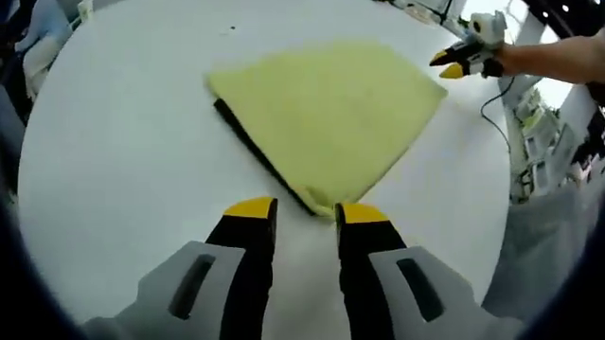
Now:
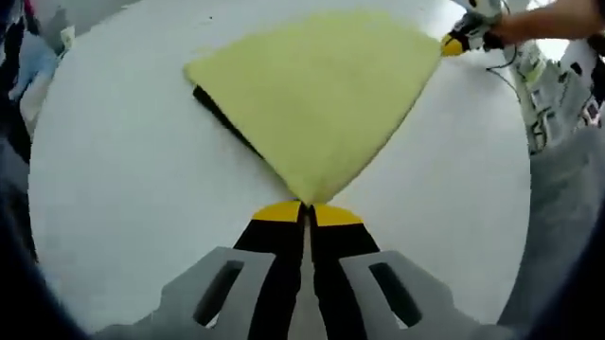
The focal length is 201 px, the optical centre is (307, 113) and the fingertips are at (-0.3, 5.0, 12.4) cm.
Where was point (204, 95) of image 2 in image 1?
[226, 109]
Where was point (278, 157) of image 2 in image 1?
[293, 176]
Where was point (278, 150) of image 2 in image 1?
[294, 169]
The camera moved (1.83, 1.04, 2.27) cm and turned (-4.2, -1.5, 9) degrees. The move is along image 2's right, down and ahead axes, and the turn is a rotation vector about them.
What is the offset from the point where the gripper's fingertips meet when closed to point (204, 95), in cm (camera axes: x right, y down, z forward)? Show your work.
Same point in image 1: (226, 109)
Lens distortion: too large to triangulate
Depth ≈ 17.8 cm
Right of the camera ≈ -10.0 cm
Down from the camera ≈ -1.7 cm
Offset = (right, down, depth) − fingertips = (-10.0, -1.7, 17.8) − (-0.3, 5.0, 12.4) = (-9.7, -6.7, 5.4) cm
If I closed now, would that point be between the fingertips? no
